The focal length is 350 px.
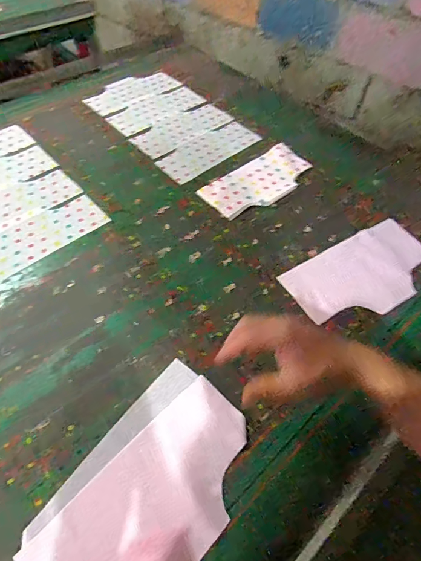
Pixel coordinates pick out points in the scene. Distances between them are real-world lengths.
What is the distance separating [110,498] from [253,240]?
0.526 meters

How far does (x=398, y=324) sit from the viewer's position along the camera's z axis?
24.48 inches

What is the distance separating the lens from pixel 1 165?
870 millimetres

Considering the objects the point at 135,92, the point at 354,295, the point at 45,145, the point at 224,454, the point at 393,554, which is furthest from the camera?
the point at 135,92

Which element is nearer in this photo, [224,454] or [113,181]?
[224,454]

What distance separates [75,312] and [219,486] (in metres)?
0.371

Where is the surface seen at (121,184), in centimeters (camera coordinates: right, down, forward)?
(-21.3, -22.9, 84.4)

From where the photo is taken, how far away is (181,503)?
1.542 ft

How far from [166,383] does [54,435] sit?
176 millimetres

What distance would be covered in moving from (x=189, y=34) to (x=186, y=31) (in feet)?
0.080

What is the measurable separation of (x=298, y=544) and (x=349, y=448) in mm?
134

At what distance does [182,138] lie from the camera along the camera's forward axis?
98.5 cm

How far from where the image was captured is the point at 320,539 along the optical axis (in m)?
0.438

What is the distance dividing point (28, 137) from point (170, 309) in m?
0.661

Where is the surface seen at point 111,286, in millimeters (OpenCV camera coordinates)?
(-187, 11, 668)

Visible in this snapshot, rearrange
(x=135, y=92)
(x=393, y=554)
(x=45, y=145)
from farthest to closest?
(x=135, y=92), (x=45, y=145), (x=393, y=554)

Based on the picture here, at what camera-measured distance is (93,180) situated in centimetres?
84.9

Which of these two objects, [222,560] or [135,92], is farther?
[135,92]

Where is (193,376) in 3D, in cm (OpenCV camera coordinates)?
(-2.8, 15.4, 56.9)

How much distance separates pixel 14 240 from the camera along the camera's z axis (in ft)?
2.379

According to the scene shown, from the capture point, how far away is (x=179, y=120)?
1.036 m

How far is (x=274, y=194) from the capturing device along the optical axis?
82.7 centimetres

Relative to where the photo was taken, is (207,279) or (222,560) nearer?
(222,560)
